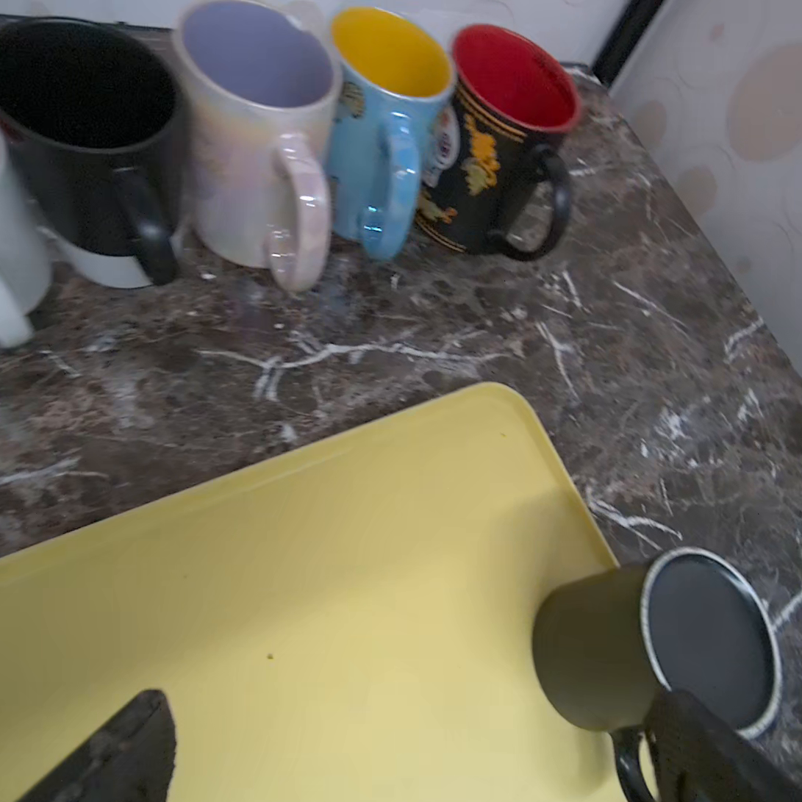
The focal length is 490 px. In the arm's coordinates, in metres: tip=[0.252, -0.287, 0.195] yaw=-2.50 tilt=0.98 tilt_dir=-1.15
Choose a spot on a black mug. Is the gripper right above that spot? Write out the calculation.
Black mug: pixel (642, 632)
Where the gripper would land: (293, 723)
Offset right in the picture: about 0.140 m
Offset up in the picture: about 0.032 m
Picture right, in the arm's axes = (cos(yaw), sin(yaw)) = (cos(-2.50), sin(-2.50)) = (-0.801, -0.598)
Picture up, in the arm's axes = (-sin(yaw), cos(yaw)) = (0.598, -0.801)
Move = offset right * picture right + offset up * picture up = 0.140 * (-0.801, -0.598) + 0.032 * (0.598, -0.801) = (-0.093, -0.109) m
Target = tip + move = (0.252, -0.287) + (-0.093, -0.109) = (0.159, -0.396) m
Length of the move = sqrt((-0.093)^2 + (-0.109)^2) = 0.143 m
Lined up (within 0.02 m)? 0.143 >= 0.02, so no
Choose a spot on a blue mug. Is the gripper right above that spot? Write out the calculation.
Blue mug: pixel (397, 68)
Where the gripper would land: (293, 723)
Offset right in the picture: about 0.022 m
Offset up in the picture: about 0.379 m
Picture right, in the arm's axes = (cos(yaw), sin(yaw)) = (cos(-2.50), sin(-2.50)) = (-0.801, -0.598)
Picture up, in the arm's axes = (-sin(yaw), cos(yaw)) = (0.598, -0.801)
Move = offset right * picture right + offset up * picture up = 0.022 * (-0.801, -0.598) + 0.379 * (0.598, -0.801) = (0.209, -0.317) m
Target = tip + move = (0.252, -0.287) + (0.209, -0.317) = (0.461, -0.604) m
Length of the move = sqrt(0.209^2 + (-0.317)^2) = 0.380 m
Lined up (within 0.02 m)? 0.380 >= 0.02, so no
